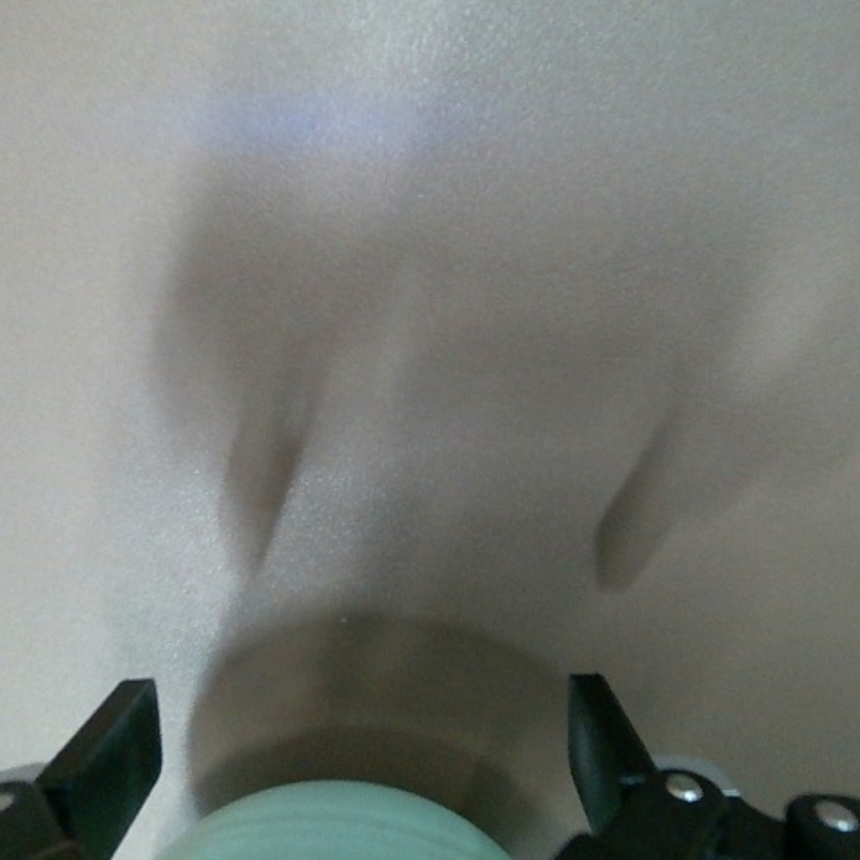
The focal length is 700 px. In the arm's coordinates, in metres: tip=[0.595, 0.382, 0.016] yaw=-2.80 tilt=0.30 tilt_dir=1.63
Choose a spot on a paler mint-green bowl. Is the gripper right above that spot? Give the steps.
Paler mint-green bowl: pixel (334, 819)
Going straight down, the gripper lands at: (375, 641)
Gap right in the image ≈ -0.008 m
Gap up in the image ≈ -0.030 m
Image right, in the arm's axes = (cos(yaw), sin(yaw)) = (cos(-2.80), sin(-2.80)) = (-0.942, -0.335)
Image up, in the arm's axes = (-sin(yaw), cos(yaw)) = (0.335, -0.942)
Move = gap right × image right + gap up × image up = -0.008 × (-0.942, -0.335) + (-0.030) × (0.335, -0.942) = (-0.003, 0.031) m
Target = tip + move = (0.595, 0.382) + (-0.003, 0.031) = (0.592, 0.413) m
Length of the move = √((-0.003)² + 0.031²) = 0.031 m
Lined up (within 0.02 m)? 0.031 ≥ 0.02, so no
